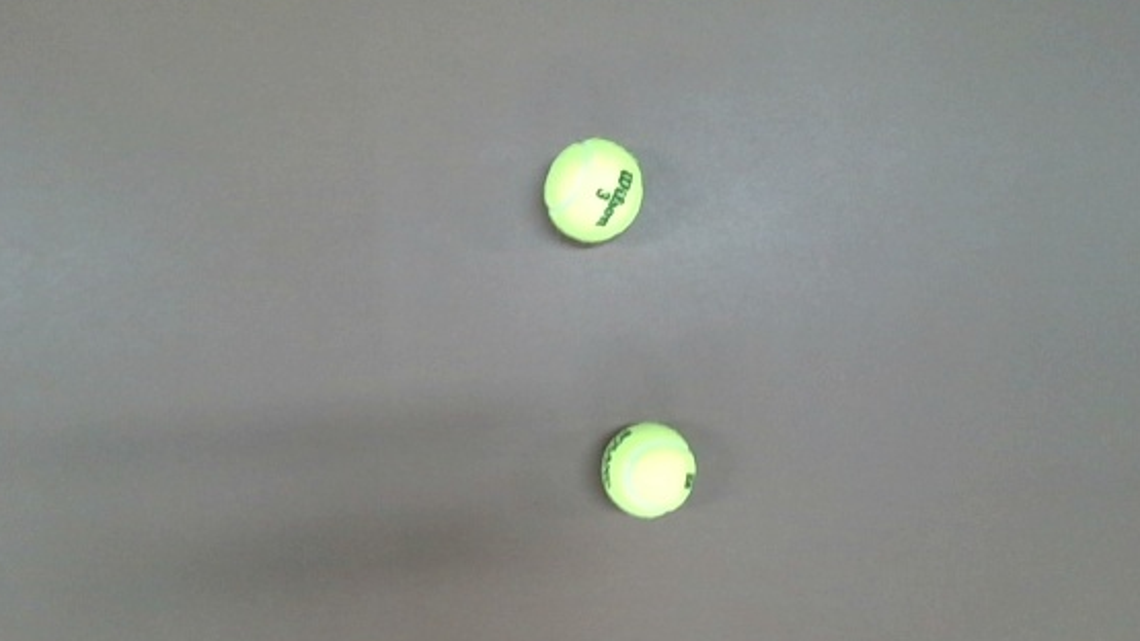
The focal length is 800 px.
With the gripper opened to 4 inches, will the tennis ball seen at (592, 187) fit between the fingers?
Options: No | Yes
Yes
